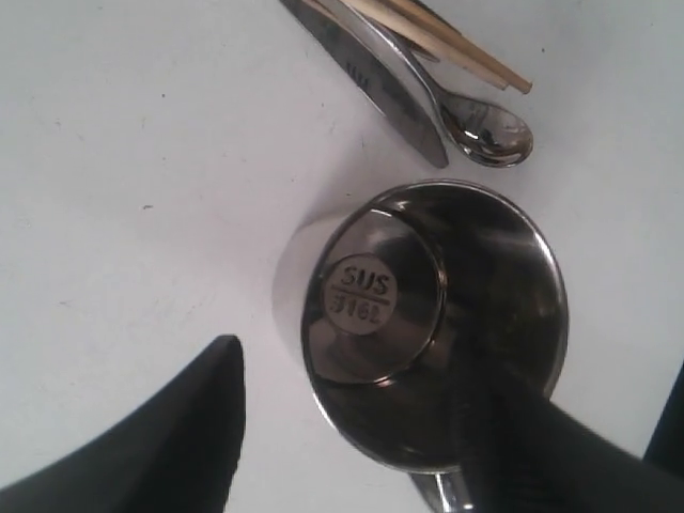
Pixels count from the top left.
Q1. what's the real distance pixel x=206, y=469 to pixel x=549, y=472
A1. 0.055 metres.

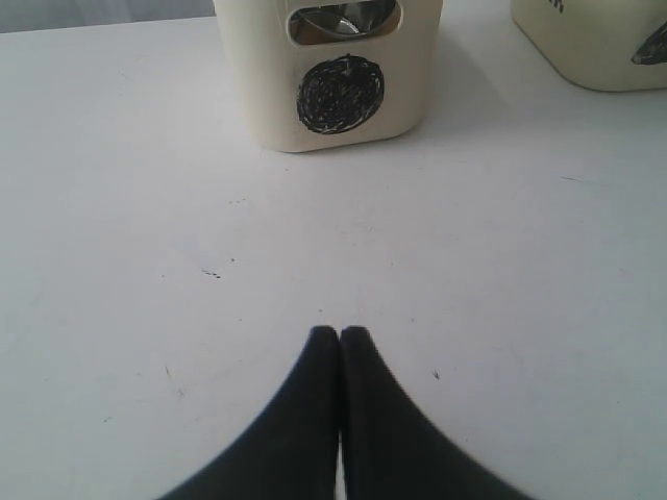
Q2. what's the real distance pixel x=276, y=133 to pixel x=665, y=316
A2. 0.281 metres.

